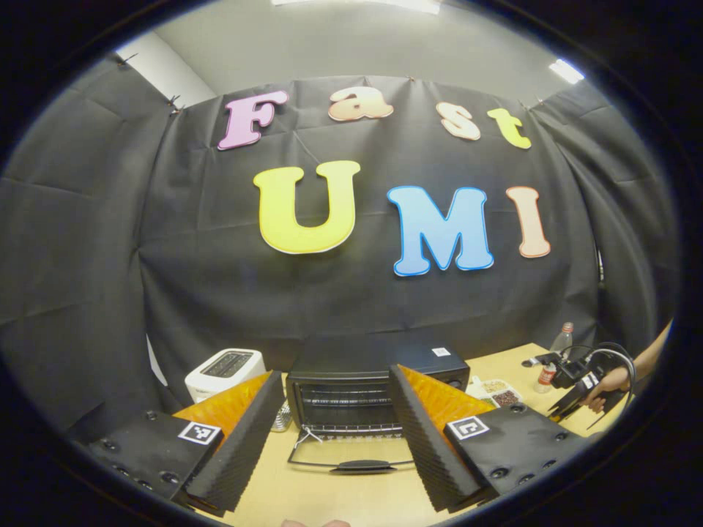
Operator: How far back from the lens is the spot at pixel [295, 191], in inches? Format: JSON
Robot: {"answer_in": 27.6}
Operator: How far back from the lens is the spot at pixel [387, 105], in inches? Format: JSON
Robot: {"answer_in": 27.9}
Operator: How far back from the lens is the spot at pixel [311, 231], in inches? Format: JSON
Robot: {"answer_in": 26.9}
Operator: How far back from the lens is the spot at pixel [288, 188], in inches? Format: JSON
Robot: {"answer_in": 27.2}
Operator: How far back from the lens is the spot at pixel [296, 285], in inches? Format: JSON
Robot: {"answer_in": 27.4}
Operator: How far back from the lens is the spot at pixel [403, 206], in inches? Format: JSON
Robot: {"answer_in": 27.6}
